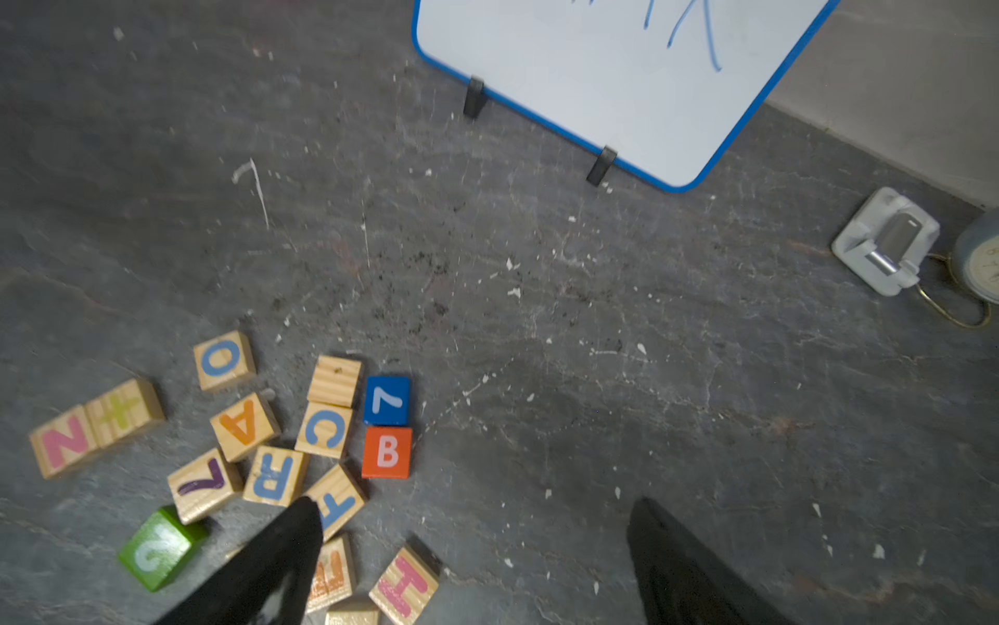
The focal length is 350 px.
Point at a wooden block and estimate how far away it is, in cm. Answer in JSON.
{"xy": [223, 357], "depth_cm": 23.9}
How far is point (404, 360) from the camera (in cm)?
26.4
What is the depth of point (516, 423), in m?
0.257
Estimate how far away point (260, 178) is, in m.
0.305
